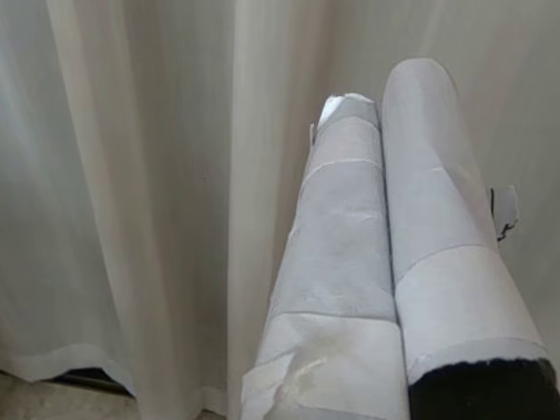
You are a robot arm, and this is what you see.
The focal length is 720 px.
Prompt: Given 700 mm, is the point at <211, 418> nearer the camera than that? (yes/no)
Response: No

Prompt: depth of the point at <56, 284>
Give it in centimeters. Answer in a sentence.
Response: The point at <56, 284> is at a depth of 98 cm.

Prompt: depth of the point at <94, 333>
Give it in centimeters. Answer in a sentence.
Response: Relative to the camera, the point at <94, 333> sits at a depth of 107 cm.

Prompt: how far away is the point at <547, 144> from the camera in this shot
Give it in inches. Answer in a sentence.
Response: The z-distance from the camera to the point at <547, 144> is 26 in.

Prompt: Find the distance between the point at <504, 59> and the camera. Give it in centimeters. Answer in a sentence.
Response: Measured from the camera, the point at <504, 59> is 61 cm away.

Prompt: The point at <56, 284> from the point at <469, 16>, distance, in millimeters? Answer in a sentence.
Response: A straight line from the point at <56, 284> to the point at <469, 16> would be 660 mm long.

